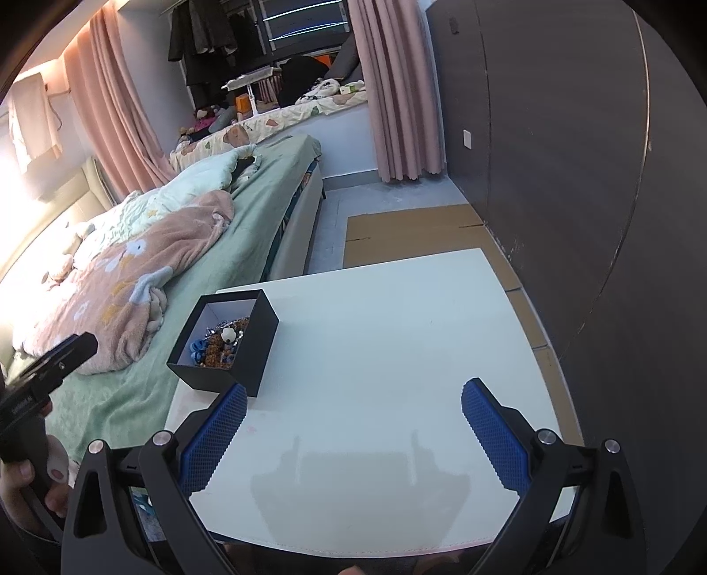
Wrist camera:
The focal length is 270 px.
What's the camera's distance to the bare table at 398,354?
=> 29.1 centimeters.
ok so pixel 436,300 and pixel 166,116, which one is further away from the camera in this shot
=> Pixel 166,116.
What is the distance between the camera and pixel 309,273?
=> 117.4 centimeters.
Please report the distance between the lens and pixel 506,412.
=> 7.9 centimeters.
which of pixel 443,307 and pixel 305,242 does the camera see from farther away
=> Pixel 305,242.
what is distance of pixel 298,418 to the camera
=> 26.0 centimeters.
